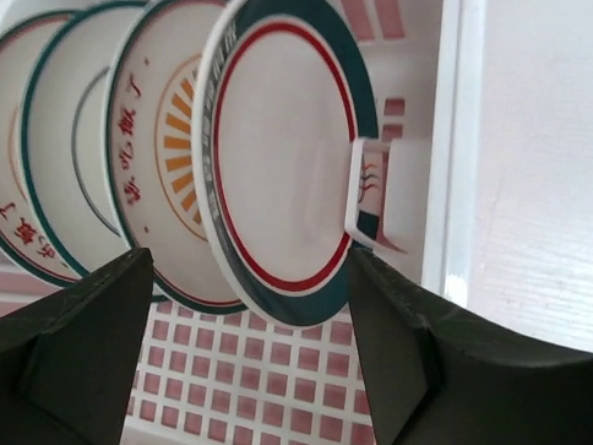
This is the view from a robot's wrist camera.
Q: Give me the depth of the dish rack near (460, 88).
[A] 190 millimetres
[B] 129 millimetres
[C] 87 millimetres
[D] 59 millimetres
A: A
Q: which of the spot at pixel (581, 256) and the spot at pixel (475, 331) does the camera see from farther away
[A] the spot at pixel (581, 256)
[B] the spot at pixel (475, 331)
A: A
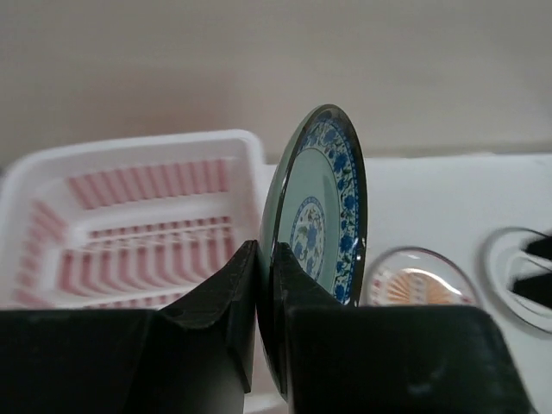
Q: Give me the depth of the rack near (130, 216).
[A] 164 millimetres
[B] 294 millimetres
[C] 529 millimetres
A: C
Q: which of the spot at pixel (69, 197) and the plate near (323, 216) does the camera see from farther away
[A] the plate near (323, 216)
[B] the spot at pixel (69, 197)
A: B
